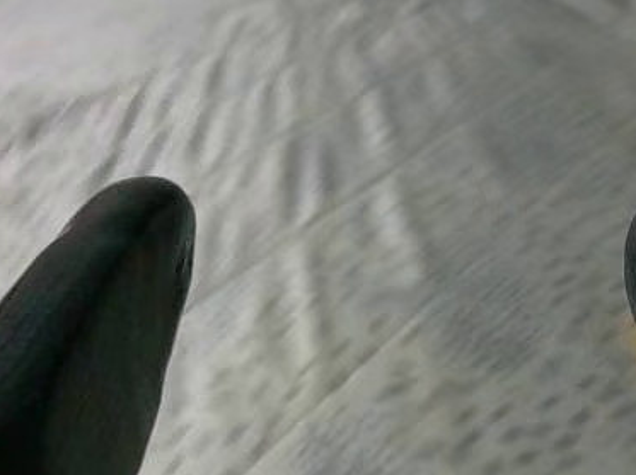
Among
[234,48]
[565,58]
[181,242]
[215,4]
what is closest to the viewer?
[181,242]

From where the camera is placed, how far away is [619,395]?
0.313 meters

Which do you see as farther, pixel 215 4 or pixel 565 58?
pixel 215 4

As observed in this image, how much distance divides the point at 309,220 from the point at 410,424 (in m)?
0.172

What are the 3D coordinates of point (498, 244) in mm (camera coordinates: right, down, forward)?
(107, 4, 411)

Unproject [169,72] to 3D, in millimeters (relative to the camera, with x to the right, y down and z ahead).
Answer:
(-144, -161, 678)

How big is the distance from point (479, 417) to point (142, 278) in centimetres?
25.9

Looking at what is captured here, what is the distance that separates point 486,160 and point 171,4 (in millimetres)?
526

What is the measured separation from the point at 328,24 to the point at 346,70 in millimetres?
127

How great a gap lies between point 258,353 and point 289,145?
0.707 feet

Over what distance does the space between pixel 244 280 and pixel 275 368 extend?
0.242ft

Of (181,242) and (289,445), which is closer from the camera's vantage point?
(181,242)

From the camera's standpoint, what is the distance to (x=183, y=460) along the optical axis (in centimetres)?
31.7

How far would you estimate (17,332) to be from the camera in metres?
0.067

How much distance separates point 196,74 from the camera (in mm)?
667

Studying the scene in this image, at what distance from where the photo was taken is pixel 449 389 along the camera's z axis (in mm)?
328

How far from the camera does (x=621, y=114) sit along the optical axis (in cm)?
52.4

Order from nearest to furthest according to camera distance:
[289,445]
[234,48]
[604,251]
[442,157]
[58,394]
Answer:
[58,394]
[289,445]
[604,251]
[442,157]
[234,48]

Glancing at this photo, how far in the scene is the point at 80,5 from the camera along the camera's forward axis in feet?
2.883

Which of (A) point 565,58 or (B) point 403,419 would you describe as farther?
(A) point 565,58

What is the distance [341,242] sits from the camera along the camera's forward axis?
0.428 m

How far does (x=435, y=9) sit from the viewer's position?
0.751m

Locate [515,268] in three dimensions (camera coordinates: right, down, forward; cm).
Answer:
(11.1, 1.7, 39.0)
